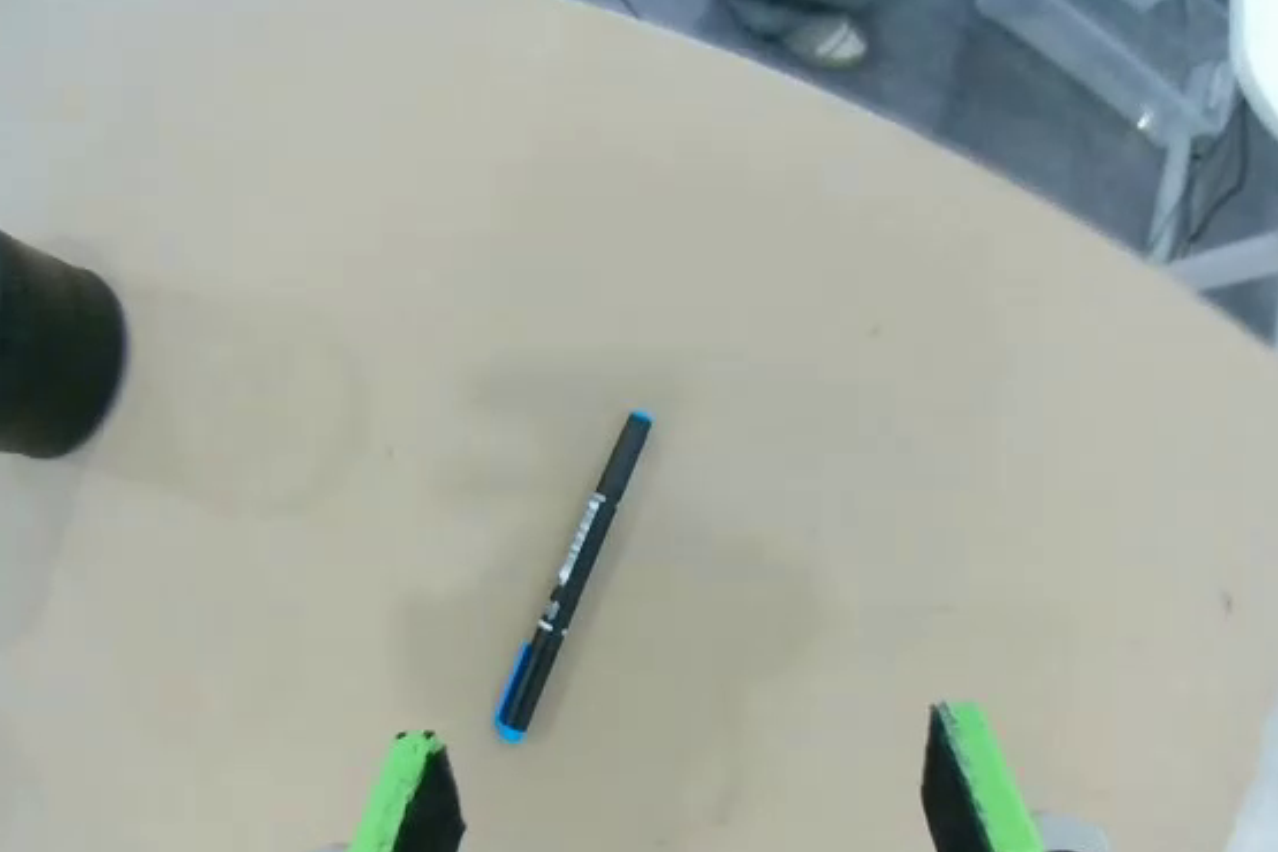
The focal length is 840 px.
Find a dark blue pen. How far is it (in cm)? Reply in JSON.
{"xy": [533, 664], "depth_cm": 30.1}
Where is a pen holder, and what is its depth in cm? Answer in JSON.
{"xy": [33, 332], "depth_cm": 21.1}
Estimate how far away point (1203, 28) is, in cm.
127.0
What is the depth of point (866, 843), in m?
0.336
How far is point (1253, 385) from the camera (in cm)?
36.3
